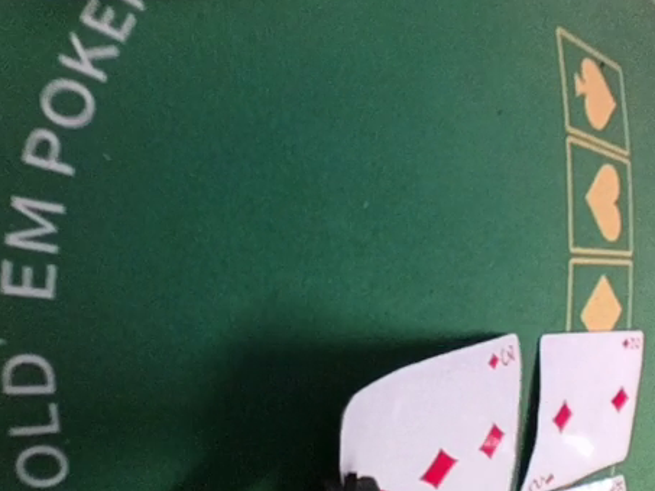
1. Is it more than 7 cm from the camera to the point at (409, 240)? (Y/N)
Y.
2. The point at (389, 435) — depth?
11.4 cm.
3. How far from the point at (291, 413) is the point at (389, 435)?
2.6 cm.
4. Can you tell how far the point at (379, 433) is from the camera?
11.3 cm.
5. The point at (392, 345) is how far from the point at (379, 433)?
2.2 cm.
